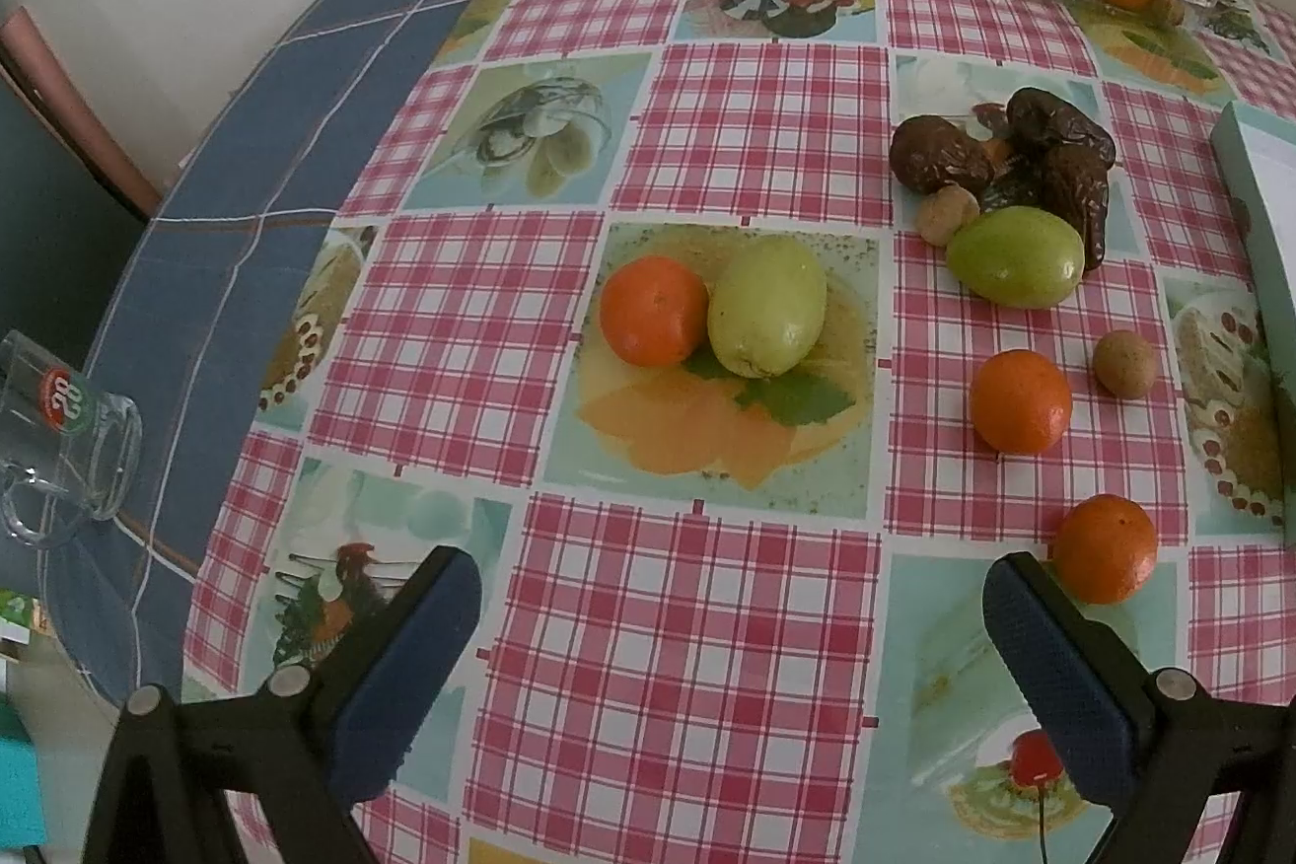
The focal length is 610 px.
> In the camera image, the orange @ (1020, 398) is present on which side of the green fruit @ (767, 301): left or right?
Right
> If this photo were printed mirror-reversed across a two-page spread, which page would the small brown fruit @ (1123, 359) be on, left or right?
Left
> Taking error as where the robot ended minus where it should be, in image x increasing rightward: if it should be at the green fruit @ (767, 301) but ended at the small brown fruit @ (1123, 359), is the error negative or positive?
Positive
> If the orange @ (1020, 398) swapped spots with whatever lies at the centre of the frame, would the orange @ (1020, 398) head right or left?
Left
